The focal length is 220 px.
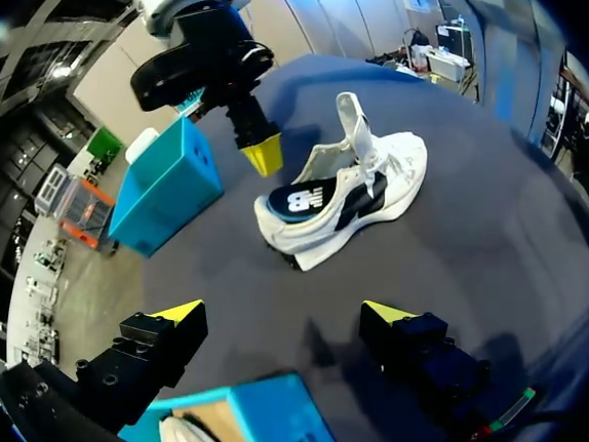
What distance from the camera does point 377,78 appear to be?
0.516m

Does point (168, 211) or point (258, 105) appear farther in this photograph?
point (168, 211)

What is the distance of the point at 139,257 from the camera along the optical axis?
1949mm

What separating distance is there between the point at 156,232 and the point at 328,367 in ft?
1.593

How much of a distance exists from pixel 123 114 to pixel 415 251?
285.7 centimetres

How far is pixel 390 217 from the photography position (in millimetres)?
294

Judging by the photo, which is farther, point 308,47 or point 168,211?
point 308,47

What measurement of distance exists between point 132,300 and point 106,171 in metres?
5.398

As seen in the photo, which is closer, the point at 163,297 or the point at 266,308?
the point at 266,308

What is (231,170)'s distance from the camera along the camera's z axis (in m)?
0.533

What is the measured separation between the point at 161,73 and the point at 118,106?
2678 millimetres

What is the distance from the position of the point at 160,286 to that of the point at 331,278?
39.9cm

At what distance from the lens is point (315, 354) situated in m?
0.246

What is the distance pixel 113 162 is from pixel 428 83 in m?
7.173

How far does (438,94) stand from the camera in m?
0.389

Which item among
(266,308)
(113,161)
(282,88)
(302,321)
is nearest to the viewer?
(302,321)

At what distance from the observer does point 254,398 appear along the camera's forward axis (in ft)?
0.461

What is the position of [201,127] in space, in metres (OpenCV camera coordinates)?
(-0.404, -0.413, 0.828)

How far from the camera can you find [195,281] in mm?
391

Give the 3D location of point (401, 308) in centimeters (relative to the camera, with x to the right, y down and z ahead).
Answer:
(13.7, 10.9, 23.5)

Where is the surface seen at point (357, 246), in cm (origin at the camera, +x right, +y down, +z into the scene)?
(9.1, 3.7, 30.3)

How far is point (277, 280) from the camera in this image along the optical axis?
0.325 m

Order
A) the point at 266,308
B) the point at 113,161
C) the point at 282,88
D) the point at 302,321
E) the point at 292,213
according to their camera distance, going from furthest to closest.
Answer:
1. the point at 113,161
2. the point at 282,88
3. the point at 266,308
4. the point at 302,321
5. the point at 292,213
